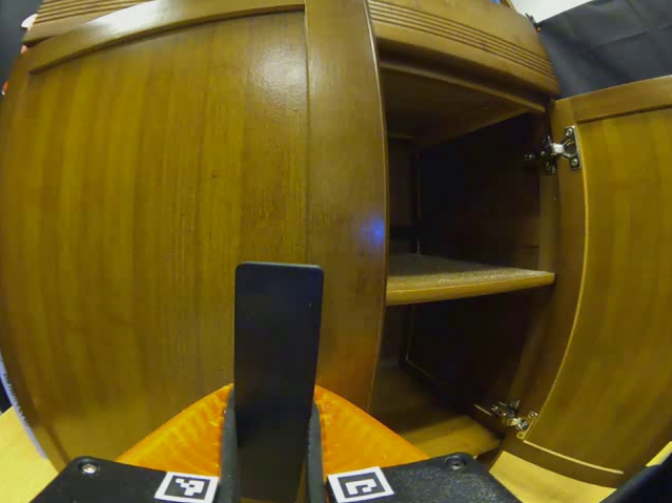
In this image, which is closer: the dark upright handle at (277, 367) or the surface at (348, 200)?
dark upright handle at (277, 367)
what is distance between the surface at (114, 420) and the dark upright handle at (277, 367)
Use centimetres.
14.8
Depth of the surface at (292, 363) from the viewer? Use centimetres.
10.3
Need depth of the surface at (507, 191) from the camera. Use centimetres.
40.8
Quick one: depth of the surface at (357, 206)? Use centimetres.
12.8
